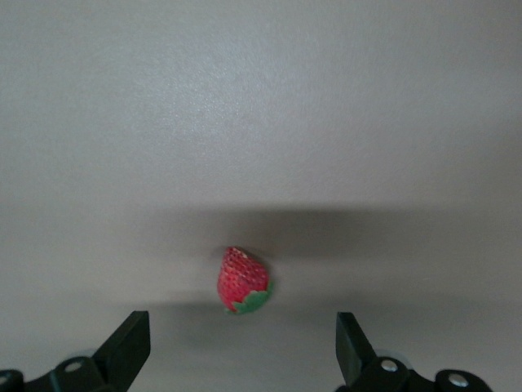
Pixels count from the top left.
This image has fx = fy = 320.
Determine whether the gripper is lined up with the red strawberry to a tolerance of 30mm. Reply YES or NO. YES.
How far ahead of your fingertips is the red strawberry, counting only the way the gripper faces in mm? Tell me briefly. 7mm in the pointing direction.
